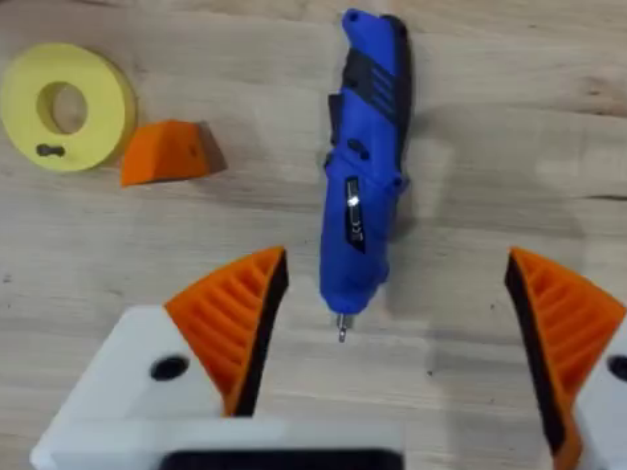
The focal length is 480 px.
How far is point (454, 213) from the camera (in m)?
0.364
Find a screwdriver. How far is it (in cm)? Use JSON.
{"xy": [362, 158], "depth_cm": 31.9}
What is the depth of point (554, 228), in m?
0.366
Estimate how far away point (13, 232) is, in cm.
36.9
